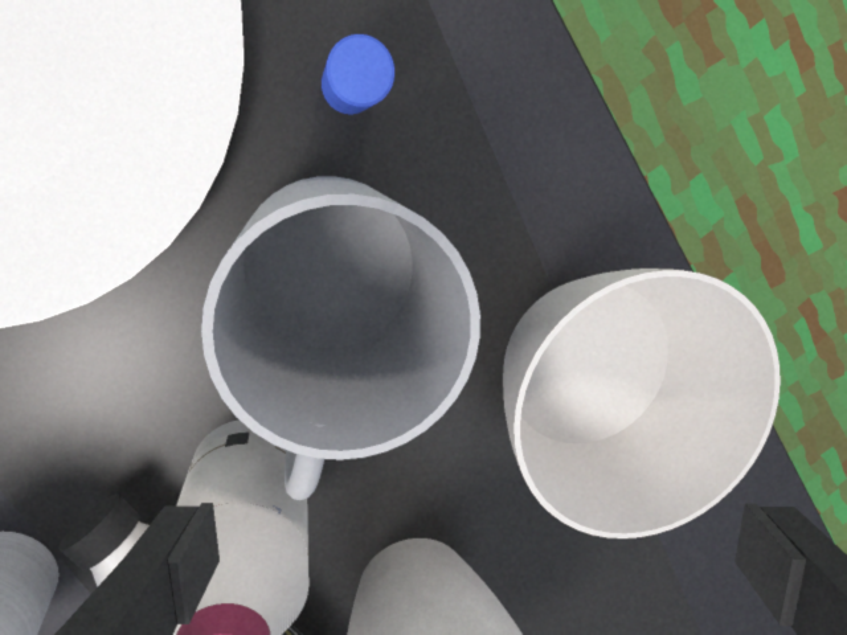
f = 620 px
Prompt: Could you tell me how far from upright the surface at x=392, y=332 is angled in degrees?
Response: 0

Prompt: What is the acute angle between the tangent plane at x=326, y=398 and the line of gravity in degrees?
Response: 0

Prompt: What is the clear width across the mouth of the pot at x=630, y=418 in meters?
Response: 0.119

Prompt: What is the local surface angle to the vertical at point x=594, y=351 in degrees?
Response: 90

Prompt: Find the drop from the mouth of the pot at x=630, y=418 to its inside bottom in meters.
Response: 0.060

